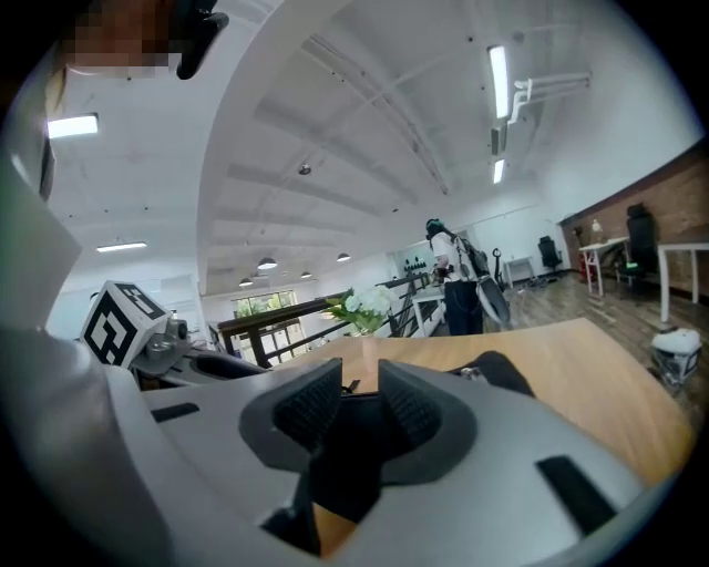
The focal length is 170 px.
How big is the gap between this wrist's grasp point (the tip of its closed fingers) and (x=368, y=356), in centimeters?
45.3

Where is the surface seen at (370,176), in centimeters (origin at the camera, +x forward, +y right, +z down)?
(366.5, 33.6, -248.0)

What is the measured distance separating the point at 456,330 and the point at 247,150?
4043 mm

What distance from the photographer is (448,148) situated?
290.2cm

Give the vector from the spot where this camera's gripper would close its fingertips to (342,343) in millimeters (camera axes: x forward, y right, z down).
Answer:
(769, -68, 301)

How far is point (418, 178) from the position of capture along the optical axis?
4221 mm

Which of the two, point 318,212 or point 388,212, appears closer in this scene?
point 318,212

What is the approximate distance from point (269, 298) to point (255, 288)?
721 millimetres

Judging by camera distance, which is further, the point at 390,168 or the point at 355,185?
the point at 355,185

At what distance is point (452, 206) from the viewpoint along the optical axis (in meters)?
4.914

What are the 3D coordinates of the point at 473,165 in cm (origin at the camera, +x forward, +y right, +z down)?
(345.2, 316.3, -307.7)

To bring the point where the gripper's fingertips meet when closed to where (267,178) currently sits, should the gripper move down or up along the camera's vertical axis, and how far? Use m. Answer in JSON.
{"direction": "up", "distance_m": 2.214}

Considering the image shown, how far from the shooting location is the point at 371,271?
6.196 m

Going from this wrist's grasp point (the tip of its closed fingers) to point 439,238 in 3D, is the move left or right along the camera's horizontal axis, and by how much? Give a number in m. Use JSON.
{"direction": "right", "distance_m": 0.813}

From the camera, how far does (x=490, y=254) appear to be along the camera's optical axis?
4.300m

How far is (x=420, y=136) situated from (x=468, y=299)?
2972 mm

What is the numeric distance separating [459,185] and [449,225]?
1.389 meters

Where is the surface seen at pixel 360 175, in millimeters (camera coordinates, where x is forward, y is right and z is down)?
(3853, 100, -2636)

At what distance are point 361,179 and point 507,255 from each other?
472.2 cm

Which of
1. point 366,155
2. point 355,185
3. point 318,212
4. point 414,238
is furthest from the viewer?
point 414,238

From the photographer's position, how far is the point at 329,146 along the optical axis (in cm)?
258.7

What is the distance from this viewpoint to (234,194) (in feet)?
9.957

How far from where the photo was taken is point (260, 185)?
313.7 centimetres

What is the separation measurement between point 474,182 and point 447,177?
1186 mm

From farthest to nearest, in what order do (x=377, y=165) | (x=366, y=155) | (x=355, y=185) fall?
(x=355, y=185) > (x=377, y=165) > (x=366, y=155)

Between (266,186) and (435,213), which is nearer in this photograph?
(266,186)

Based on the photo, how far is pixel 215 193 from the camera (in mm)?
1153
